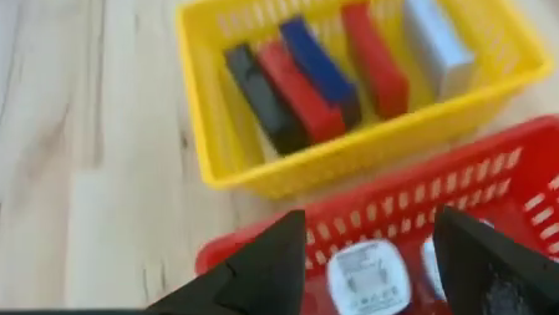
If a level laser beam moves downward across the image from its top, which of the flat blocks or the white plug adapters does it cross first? The flat blocks.
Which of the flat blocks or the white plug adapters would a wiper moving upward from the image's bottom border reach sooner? The white plug adapters.
